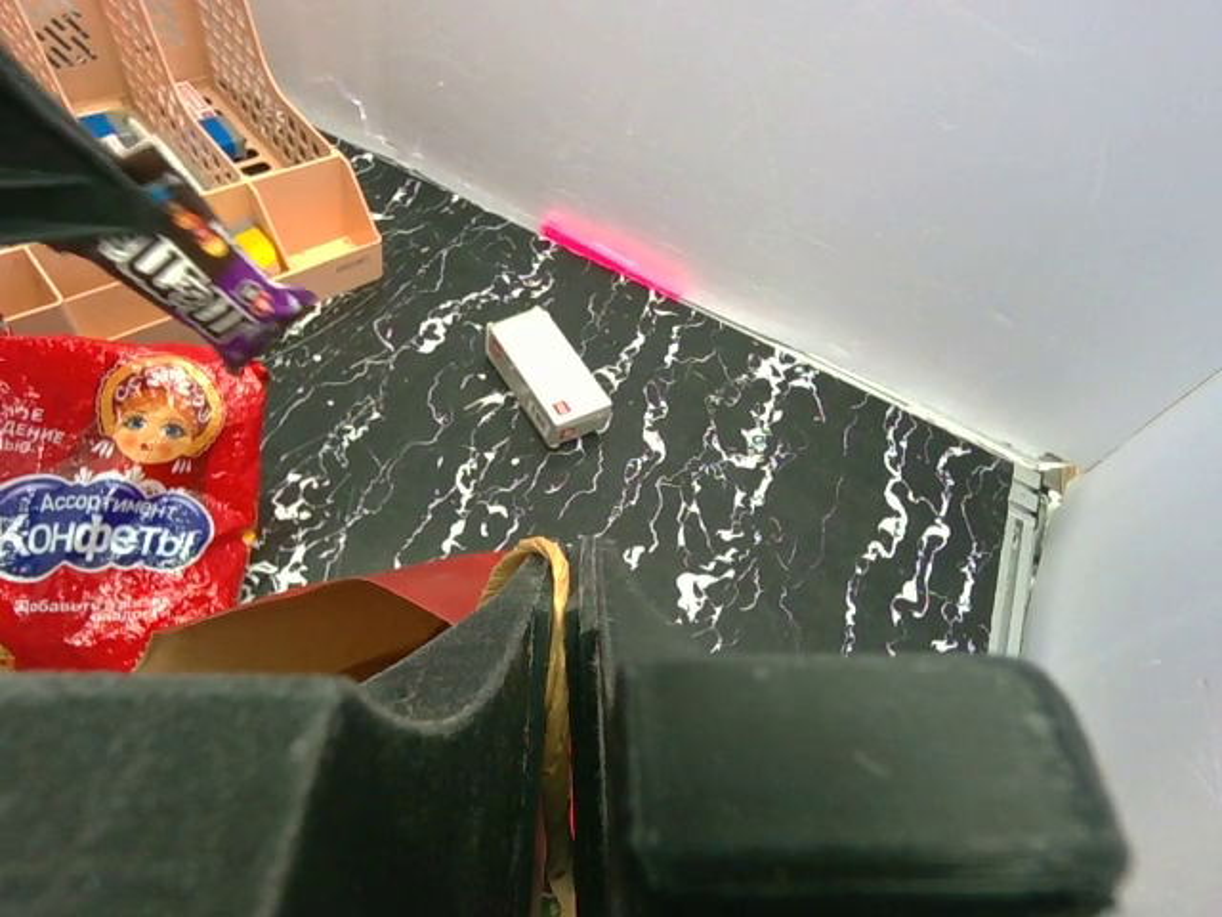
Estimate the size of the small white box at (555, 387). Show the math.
Actual size ≈ 12.0 cm
Edge pixels: (509, 319), (586, 433)
Size in pixels = √((586 − 509)² + (433 − 319)²) = 138 px
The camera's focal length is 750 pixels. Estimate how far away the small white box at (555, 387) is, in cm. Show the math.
Depth = focal length × actual size / size in pixels = 750 × 12.0 / 138 = 65.2 cm
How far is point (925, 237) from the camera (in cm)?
63.4
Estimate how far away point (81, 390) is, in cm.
43.2
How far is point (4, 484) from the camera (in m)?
0.41
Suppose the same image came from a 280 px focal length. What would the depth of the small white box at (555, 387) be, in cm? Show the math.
Depth = focal length × actual size / size in pixels = 280 × 12.0 / 138 = 24.3 cm
